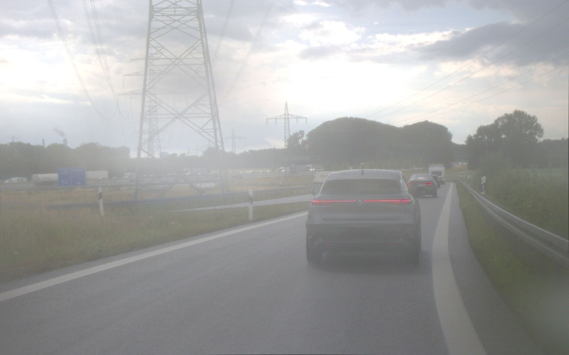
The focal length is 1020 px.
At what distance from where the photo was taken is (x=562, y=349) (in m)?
8.51

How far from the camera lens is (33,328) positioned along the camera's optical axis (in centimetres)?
951

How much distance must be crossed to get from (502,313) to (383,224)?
4122mm

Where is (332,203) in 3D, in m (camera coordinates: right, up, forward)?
(0.73, -0.42, 14.80)

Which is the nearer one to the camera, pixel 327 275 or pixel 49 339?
pixel 49 339

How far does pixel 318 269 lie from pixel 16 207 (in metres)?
13.4

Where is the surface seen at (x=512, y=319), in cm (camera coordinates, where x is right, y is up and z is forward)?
(232, -147, 1028)

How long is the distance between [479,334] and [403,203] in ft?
17.6

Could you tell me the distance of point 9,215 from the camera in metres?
23.6

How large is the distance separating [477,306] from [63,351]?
4.91m

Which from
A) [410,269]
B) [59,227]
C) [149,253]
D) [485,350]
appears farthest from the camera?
[59,227]

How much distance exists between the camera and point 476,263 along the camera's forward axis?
641 inches

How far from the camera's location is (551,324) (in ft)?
32.3

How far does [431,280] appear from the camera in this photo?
1448cm

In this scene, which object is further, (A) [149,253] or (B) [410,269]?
(A) [149,253]

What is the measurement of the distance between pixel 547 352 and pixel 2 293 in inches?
267

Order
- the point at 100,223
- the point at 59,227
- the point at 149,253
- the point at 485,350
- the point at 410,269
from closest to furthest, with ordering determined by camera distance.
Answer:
1. the point at 485,350
2. the point at 410,269
3. the point at 149,253
4. the point at 59,227
5. the point at 100,223

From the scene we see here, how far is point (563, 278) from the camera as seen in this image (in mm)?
10847

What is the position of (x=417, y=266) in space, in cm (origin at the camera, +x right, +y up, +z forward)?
(194, -133, 1465)

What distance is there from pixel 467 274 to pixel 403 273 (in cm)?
93

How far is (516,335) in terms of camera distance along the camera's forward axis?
373 inches

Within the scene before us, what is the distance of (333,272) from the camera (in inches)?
582

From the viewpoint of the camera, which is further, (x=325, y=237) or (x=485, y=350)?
(x=325, y=237)
